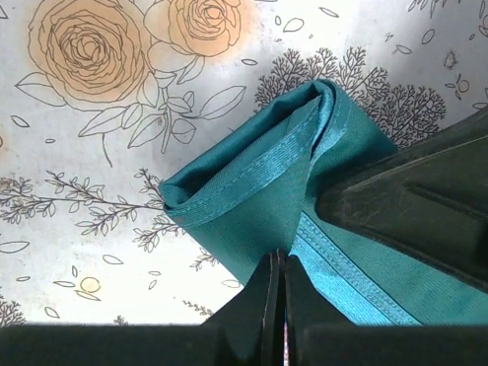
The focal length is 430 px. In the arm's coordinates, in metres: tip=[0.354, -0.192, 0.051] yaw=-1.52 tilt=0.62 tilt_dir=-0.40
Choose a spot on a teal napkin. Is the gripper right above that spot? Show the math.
Teal napkin: at (242, 195)
Where the gripper would land: (256, 221)
Offset right in the image ≈ -0.014 m
Offset up in the image ≈ 0.025 m
Image right, in the arm's axes = (cos(yaw), sin(yaw)) = (cos(-1.52), sin(-1.52)) = (0.051, -0.999)
Image up, in the arm's axes = (-sin(yaw), cos(yaw)) = (0.999, 0.051)
Move = offset right * image right + offset up * image up = -0.014 * (0.051, -0.999) + 0.025 * (0.999, 0.051) = (0.024, 0.015) m
Goal = tip + move = (0.354, -0.192) + (0.024, 0.015) = (0.378, -0.177) m
Length of the move = sqrt(0.024^2 + 0.015^2) = 0.028 m
Lined up (within 0.02 m)? 0.028 >= 0.02, so no
